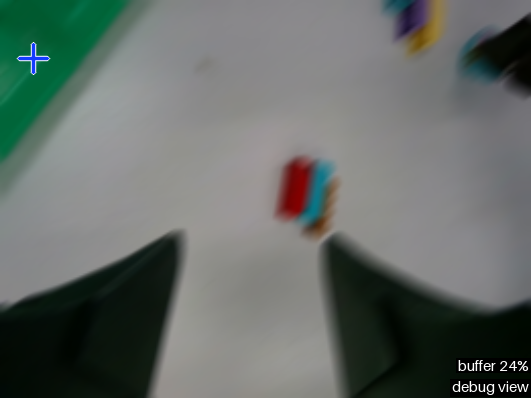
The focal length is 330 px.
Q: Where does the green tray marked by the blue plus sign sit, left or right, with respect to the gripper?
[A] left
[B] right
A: [A] left
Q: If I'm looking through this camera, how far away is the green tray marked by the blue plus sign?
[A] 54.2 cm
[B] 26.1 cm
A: [B] 26.1 cm
